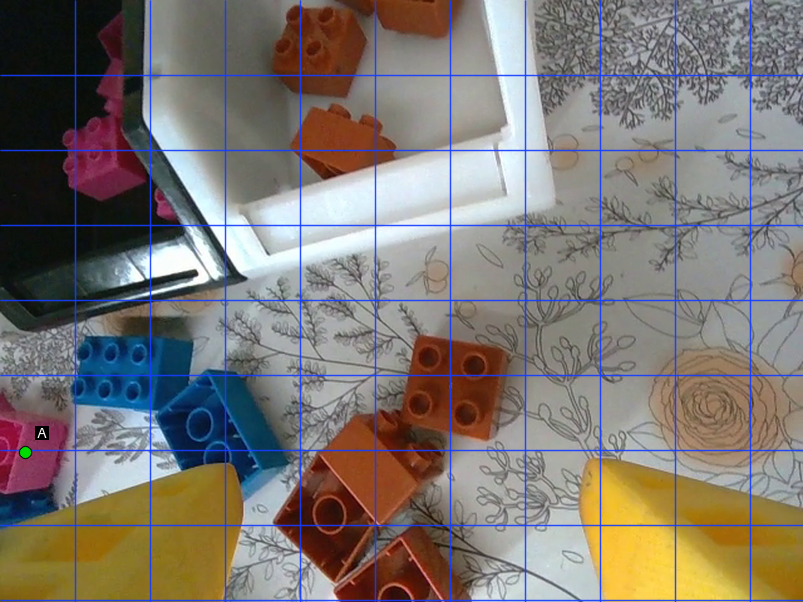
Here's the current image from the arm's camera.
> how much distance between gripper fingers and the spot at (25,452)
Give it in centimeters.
22.1 cm in a straight line.
